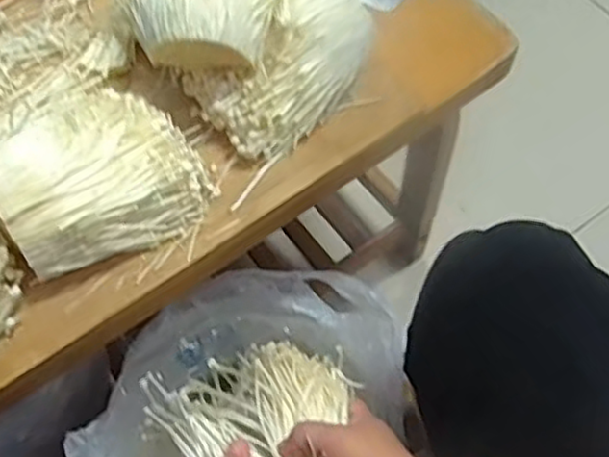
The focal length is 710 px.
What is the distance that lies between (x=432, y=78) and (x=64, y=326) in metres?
0.370

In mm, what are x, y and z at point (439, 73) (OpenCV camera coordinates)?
(117, -136, 622)

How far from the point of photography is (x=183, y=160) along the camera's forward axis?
1.646ft

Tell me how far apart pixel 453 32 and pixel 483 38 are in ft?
0.087

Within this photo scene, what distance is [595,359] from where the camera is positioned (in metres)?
0.449

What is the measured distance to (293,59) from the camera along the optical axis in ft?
1.688

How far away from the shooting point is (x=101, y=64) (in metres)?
0.590

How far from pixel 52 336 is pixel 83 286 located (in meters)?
0.040

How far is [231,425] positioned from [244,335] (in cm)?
14.8

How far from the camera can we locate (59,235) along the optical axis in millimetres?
455

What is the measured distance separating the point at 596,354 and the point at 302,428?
202mm

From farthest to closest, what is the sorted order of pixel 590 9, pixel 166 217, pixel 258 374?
1. pixel 590 9
2. pixel 258 374
3. pixel 166 217

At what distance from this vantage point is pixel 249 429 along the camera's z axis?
0.538 metres

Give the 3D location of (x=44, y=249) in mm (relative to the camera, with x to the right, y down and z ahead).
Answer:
(-171, 14, 457)

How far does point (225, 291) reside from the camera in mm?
718

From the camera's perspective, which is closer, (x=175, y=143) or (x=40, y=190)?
(x=40, y=190)

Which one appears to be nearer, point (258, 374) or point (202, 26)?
point (202, 26)

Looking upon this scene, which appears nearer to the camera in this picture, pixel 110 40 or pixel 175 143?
pixel 175 143

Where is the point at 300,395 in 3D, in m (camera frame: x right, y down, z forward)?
(-0.003, 0.127, 0.539)

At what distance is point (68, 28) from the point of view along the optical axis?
61.1 centimetres

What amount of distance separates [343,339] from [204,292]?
0.505 feet

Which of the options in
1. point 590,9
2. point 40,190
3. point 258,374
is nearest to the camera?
point 40,190

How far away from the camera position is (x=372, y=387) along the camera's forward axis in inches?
26.12
